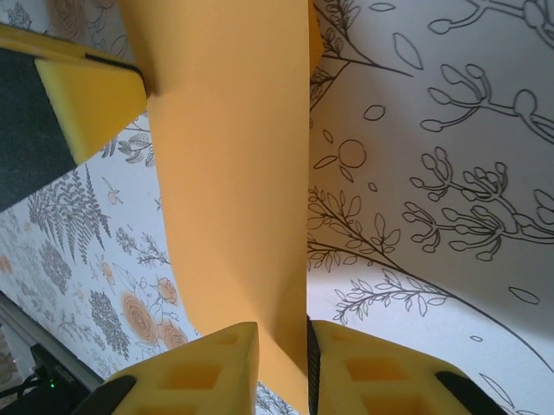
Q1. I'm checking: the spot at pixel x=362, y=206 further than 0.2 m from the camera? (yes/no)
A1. No.

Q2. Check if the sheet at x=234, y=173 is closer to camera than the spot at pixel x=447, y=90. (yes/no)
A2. No.

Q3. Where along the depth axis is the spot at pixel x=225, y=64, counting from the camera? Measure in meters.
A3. Around 0.110 m.

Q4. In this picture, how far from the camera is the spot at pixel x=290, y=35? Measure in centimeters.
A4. Around 8.8 cm.

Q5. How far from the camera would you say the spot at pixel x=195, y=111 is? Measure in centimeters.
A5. Around 12.9 cm.

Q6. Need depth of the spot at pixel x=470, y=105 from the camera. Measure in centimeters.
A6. Around 8.1 cm.

